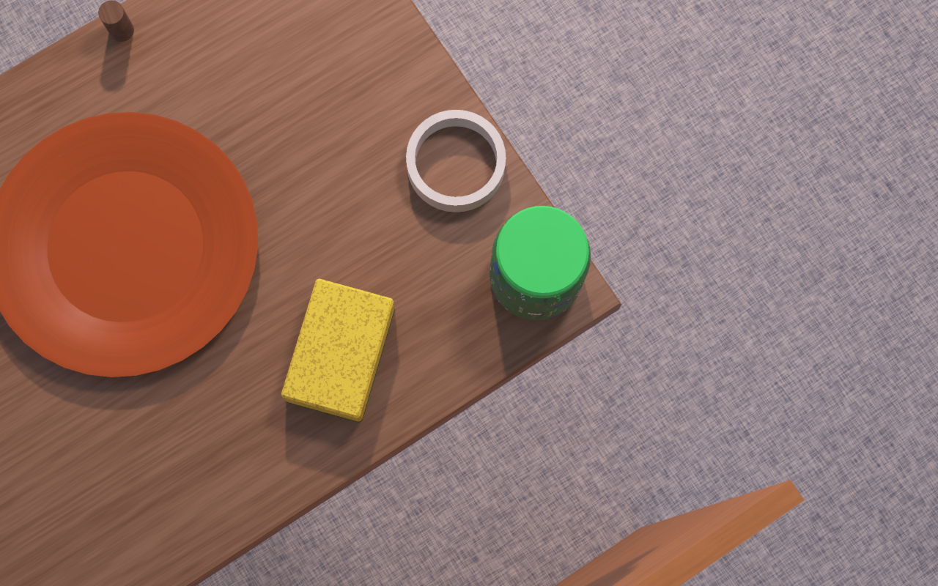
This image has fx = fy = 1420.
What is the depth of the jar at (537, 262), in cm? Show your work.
Real span: about 8.4 cm
Endpoints: (491, 257), (588, 269)
Apparent span = sqrt((588 - 491)^2 + (269 - 257)^2) = 98 px
Depth = focal length * real span / apparent span = 1420 * 8.4 / 98 = 121.7 cm
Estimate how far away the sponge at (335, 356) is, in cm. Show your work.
Real span: about 11.4 cm
Endpoints: (320, 411), (356, 289)
Apparent span = sqrt((356 - 320)^2 + (411 - 289)^2) = 127 px
Depth = focal length * real span / apparent span = 1420 * 11.4 / 127 = 127.5 cm
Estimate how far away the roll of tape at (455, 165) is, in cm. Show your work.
Real span: about 9.7 cm
Endpoints: (455, 110), (455, 212)
Apparent span = 212 - 110 = 102 px
Depth = focal length * real span / apparent span = 1420 * 9.7 / 102 = 135.0 cm
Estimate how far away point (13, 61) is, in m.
2.228
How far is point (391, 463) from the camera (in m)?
2.107
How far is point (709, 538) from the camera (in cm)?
115.9
